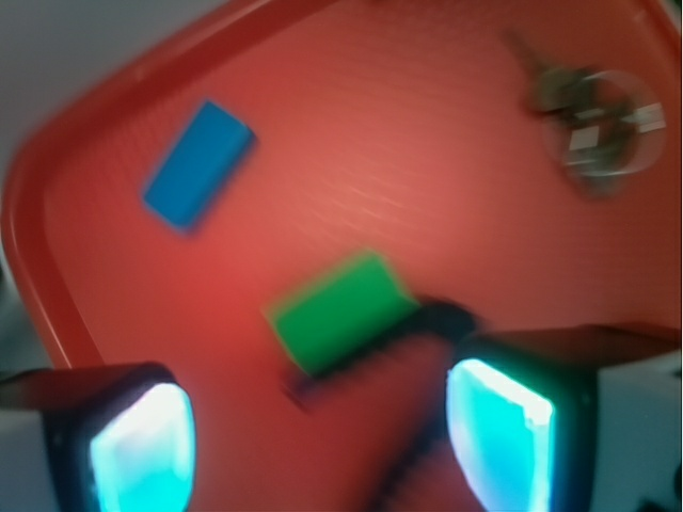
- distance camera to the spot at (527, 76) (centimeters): 17
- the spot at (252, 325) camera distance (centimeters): 18
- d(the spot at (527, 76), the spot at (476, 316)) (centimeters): 13
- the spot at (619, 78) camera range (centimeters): 17
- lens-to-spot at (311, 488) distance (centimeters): 18
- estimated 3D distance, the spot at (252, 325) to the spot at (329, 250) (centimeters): 6
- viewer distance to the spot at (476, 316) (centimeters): 17
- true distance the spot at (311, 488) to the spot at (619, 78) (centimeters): 27
